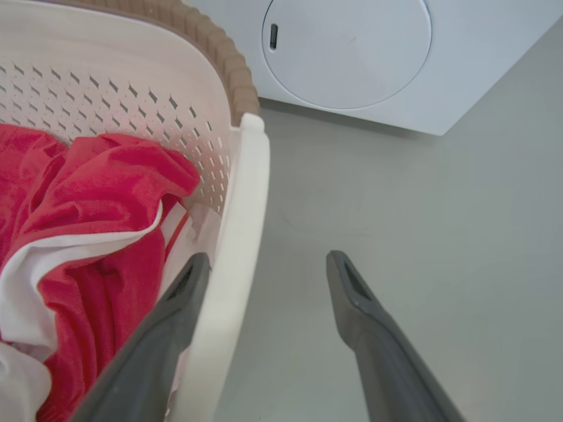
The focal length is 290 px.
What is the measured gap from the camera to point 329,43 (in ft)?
0.637

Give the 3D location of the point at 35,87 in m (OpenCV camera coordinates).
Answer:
(-0.142, -0.072, 0.154)

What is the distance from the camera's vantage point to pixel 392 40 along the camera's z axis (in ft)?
0.611

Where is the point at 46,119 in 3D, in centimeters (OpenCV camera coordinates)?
(-14.9, -5.8, 17.1)

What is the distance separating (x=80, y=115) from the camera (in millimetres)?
165

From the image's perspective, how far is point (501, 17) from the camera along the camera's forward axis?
0.163 m

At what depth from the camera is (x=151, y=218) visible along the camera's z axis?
13.3 centimetres

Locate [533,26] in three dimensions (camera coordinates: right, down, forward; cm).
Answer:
(14.3, -10.5, 16.5)

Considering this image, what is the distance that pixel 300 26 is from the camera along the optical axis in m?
0.184

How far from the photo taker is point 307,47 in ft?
0.651

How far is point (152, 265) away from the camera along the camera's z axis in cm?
14.6

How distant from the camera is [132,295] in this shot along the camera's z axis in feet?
0.452

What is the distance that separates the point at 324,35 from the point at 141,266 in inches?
7.08
